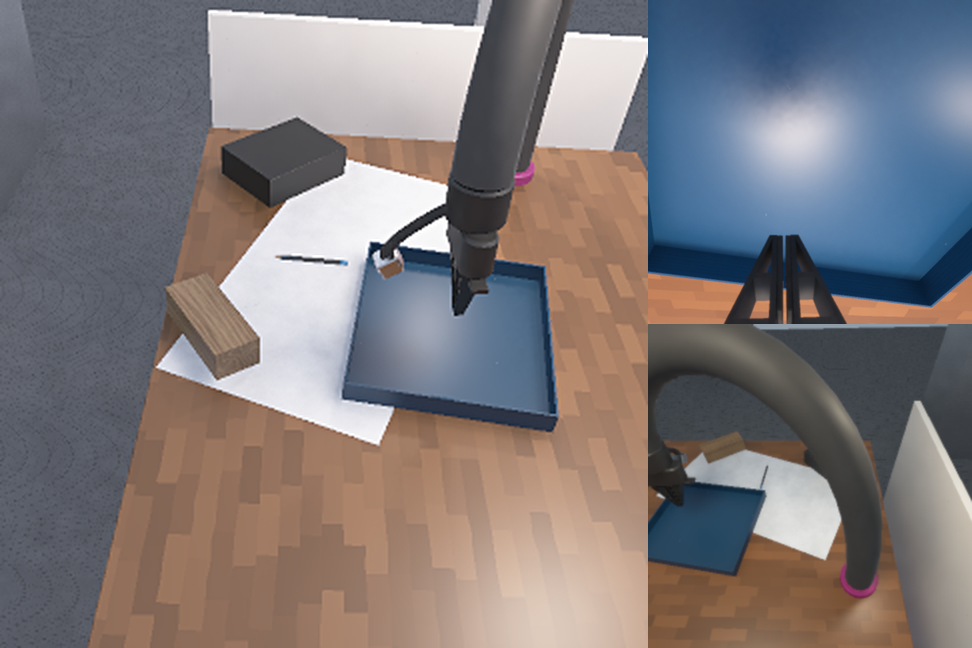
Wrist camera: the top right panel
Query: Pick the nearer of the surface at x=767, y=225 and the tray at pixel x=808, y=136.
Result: The tray at pixel x=808, y=136.
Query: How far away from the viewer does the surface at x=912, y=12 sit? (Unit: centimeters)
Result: Around 12.9cm.
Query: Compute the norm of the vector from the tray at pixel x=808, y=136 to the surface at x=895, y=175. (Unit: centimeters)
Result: Around 7.8cm.
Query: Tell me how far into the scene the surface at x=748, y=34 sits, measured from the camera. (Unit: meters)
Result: Around 0.126m.
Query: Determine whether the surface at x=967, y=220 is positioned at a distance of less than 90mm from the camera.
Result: Nope.
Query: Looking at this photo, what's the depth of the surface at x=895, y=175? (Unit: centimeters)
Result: Around 19.0cm.
